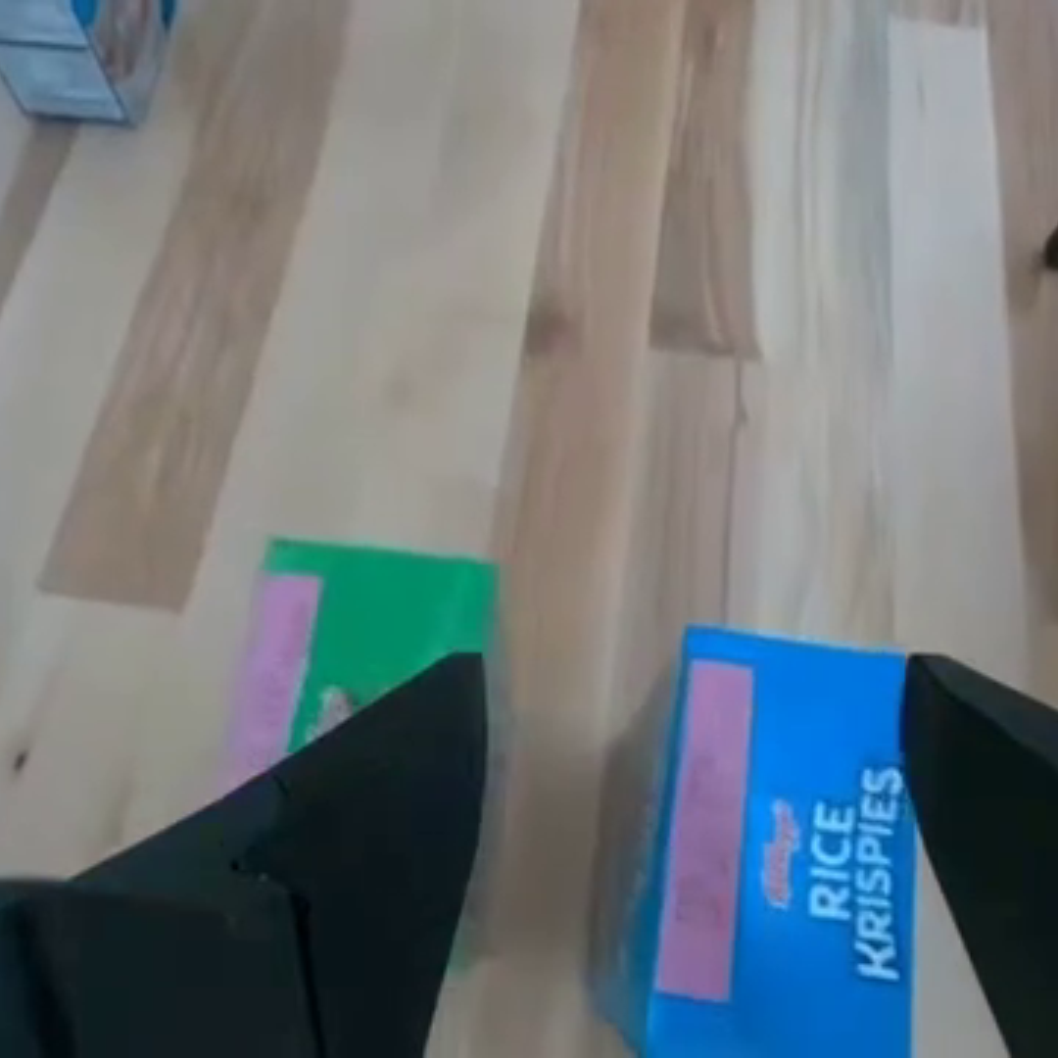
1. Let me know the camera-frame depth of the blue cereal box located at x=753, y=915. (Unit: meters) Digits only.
0.151
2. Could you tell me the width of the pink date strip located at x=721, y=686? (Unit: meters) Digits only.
0.012
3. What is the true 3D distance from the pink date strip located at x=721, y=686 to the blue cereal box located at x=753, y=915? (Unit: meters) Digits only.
0.037
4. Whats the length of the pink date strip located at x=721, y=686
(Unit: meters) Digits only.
0.054
